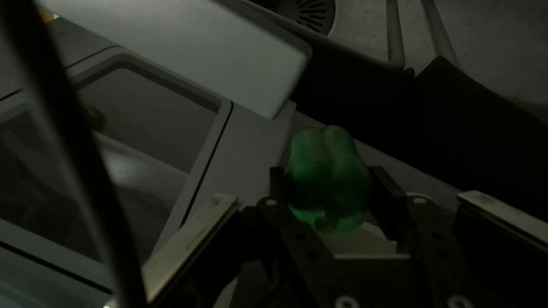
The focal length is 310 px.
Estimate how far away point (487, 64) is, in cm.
77.1
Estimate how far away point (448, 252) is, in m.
0.090
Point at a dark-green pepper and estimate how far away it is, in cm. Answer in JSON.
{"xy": [329, 158], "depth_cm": 15.9}
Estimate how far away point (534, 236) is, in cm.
10.3
